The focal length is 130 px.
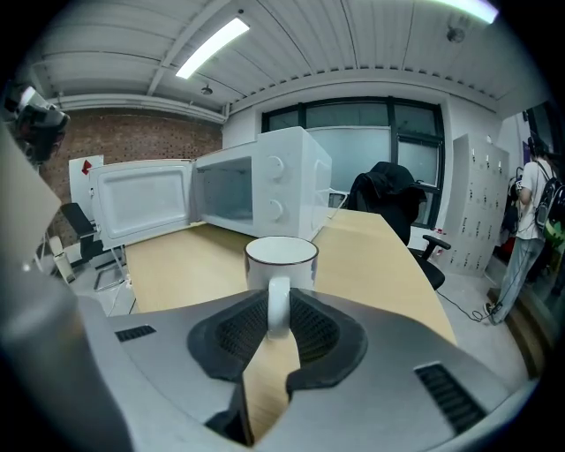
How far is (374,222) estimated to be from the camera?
0.593m

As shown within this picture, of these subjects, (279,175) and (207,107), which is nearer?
(279,175)

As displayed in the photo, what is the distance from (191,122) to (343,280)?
382.9 centimetres

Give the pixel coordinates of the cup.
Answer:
(281, 262)

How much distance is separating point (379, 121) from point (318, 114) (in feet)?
3.878

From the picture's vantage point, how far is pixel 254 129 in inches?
101.78

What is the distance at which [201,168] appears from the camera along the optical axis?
1.408 feet

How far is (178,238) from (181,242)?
39 millimetres

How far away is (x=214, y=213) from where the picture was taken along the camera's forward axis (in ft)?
1.666

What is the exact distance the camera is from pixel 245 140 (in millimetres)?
2769

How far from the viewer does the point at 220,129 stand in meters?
2.955

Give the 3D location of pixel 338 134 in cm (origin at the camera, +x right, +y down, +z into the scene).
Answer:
(107.8, -166.8, 214.0)

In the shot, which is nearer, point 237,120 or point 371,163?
point 371,163

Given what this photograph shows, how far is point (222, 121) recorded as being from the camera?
2.696 m

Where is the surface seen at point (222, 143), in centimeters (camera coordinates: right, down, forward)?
(-155.4, -213.1, 310.6)

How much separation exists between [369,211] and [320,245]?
2.464ft

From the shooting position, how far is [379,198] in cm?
82.1

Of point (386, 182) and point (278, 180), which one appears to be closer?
point (278, 180)
